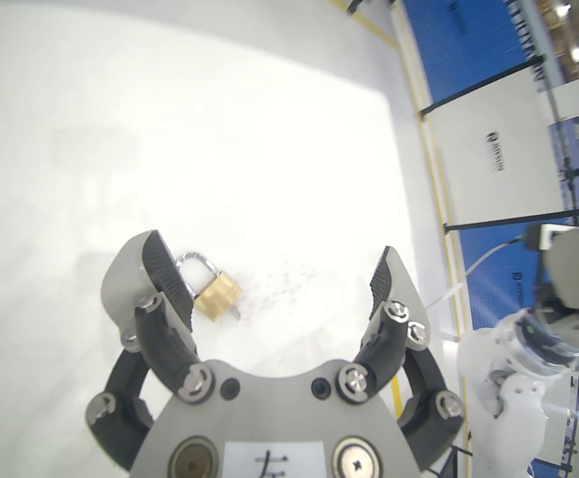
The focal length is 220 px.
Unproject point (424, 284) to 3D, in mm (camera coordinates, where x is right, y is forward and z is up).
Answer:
(1579, 2331, -489)

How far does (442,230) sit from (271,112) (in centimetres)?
320.8

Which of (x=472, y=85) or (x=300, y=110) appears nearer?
(x=300, y=110)

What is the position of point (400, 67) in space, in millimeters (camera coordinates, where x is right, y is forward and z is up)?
(1333, 2302, 1932)

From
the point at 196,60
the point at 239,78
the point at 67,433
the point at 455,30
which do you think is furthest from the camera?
the point at 455,30

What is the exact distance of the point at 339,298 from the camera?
0.371m

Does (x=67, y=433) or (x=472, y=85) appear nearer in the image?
(x=67, y=433)

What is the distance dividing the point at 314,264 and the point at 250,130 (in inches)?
8.31

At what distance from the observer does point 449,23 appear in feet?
6.699

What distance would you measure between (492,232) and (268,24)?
293.0 centimetres

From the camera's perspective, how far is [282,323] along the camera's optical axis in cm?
29.6

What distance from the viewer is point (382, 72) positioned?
6.599 ft

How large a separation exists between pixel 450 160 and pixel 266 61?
9.957ft

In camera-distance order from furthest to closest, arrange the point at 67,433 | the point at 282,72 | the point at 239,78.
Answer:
the point at 282,72 → the point at 239,78 → the point at 67,433

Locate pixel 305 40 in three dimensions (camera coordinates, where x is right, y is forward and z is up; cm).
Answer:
(16.1, 137.5, 132.4)

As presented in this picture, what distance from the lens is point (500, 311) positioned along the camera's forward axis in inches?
93.44

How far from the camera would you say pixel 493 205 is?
2.226m

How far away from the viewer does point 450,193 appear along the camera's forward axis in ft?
8.385

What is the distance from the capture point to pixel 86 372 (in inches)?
6.76

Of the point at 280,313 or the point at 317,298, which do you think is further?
the point at 317,298

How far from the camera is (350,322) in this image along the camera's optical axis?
0.390 metres

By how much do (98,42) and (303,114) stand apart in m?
0.264

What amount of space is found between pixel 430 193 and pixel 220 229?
9.922ft
